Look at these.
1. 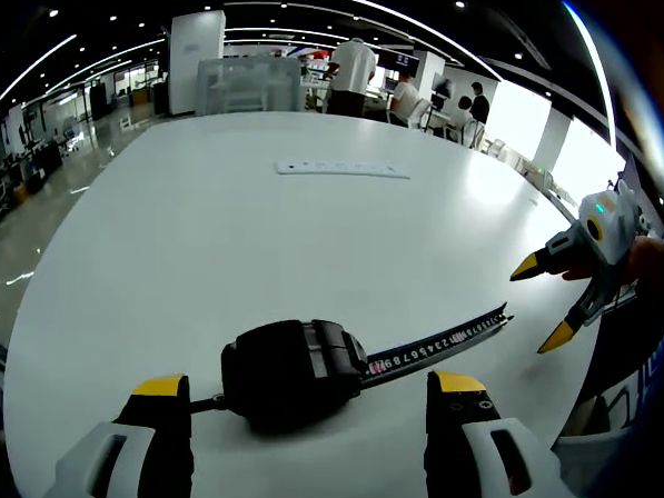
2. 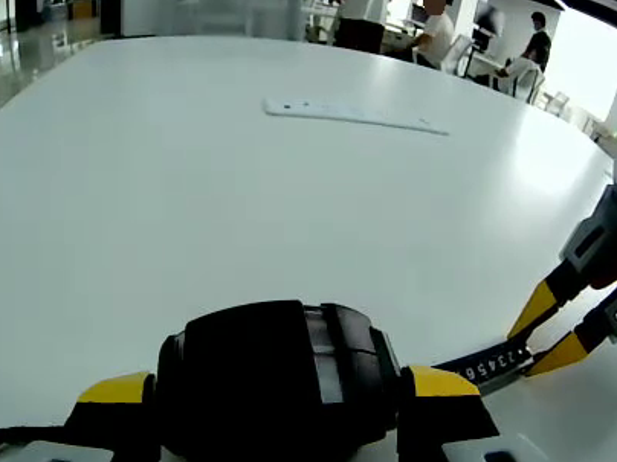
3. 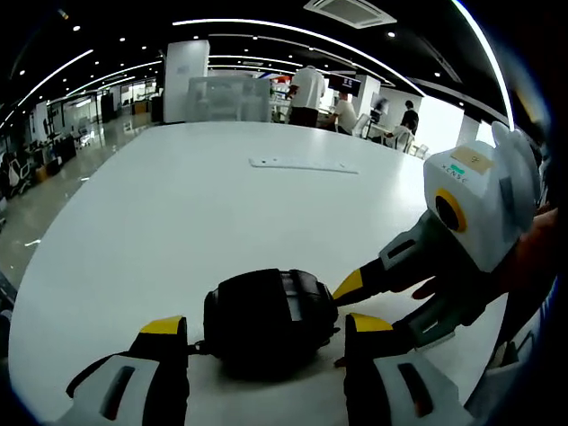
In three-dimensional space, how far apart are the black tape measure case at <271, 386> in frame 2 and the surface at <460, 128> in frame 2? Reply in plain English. I get 56.5 cm.
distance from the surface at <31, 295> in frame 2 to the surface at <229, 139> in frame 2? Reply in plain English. I'd say 24.1 cm.
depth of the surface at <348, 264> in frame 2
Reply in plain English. I'd estimate 22.2 cm.
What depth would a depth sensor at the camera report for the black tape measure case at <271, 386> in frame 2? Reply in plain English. 7.1 cm.
